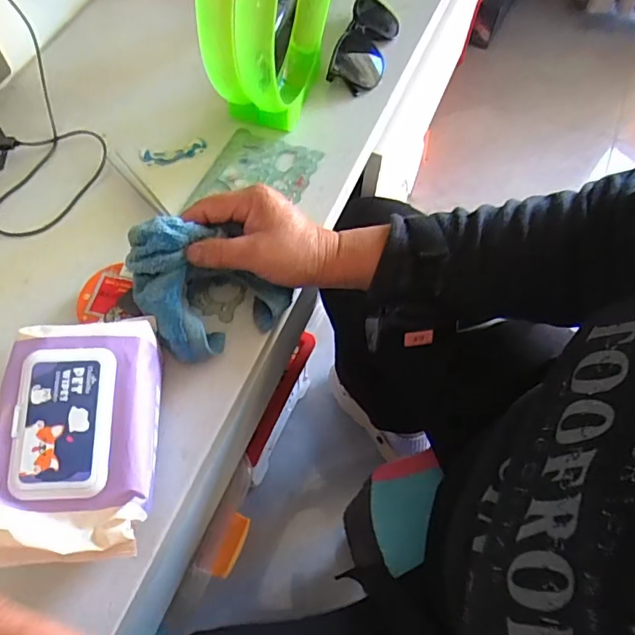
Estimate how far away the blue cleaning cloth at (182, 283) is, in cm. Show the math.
Endpoints: (160, 215), (268, 331)
Physical size: about 12.0 cm
Size in pixels = sqrt((268 - 160)^2 + (331 - 215)^2) = 158 px
Focal length: about 520 px
Distance from the camera = focal length * physical size / size in pixels = 520 * 12.0 / 158 = 39.5 cm
